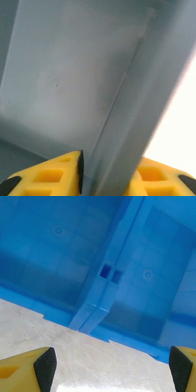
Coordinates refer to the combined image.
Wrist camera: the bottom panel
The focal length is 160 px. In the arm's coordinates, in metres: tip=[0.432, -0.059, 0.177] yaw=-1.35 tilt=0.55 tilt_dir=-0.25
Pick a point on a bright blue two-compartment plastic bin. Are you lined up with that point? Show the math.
Bright blue two-compartment plastic bin: pixel (105, 298)
Where the gripper would land: (92, 330)
Error right in the picture ≈ 0.006 m
Error up in the picture ≈ 0.033 m
Picture right, in the arm's axes = (cos(yaw), sin(yaw)) = (cos(-1.35), sin(-1.35)) = (0.219, -0.976)
Picture up, in the arm's axes = (-sin(yaw), cos(yaw)) = (0.976, 0.219)
Move = error right × picture right + error up × picture up = 0.006 × (0.219, -0.976) + 0.033 × (0.976, 0.219) = (0.034, 0.001) m
Goal = tip + move = (0.432, -0.059) + (0.034, 0.001) = (0.466, -0.058) m
Length of the move = √(0.034² + 0.001²) = 0.034 m
Lined up (within 0.02 m)? 0.034 ≥ 0.02, so no
